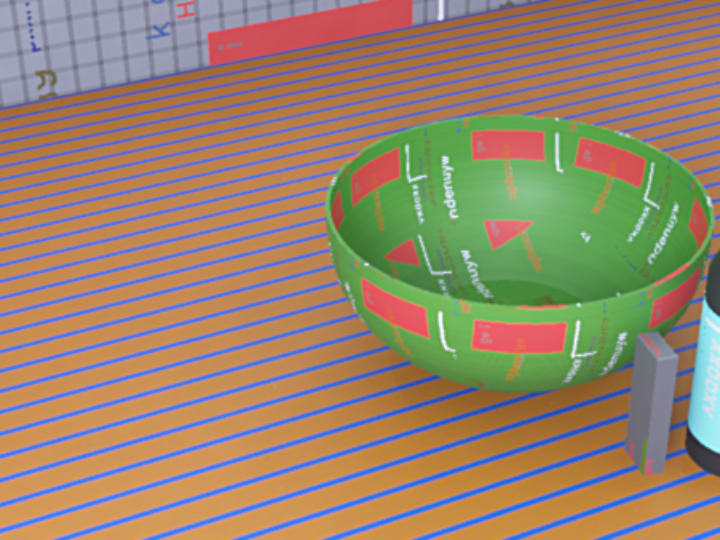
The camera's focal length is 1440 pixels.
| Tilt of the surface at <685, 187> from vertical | 2 degrees |
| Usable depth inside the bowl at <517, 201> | 84 mm |
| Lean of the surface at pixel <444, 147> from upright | 5 degrees |
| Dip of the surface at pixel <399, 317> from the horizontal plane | 83 degrees |
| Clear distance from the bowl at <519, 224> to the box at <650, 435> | 6 mm |
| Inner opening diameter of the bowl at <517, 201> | 199 mm |
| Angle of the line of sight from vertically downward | 57 degrees |
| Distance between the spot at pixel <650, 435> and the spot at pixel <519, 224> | 199 mm |
